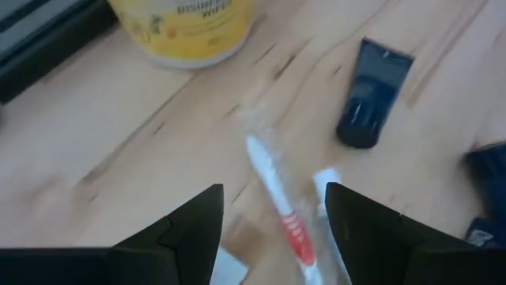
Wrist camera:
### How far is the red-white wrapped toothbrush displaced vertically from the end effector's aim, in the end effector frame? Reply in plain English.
Move 3.8 centimetres down.

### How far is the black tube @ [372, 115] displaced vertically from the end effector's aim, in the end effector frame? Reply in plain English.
Move 1.5 centimetres up.

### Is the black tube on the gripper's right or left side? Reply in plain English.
That's right.

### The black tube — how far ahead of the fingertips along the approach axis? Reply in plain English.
7.3 centimetres along the approach axis.

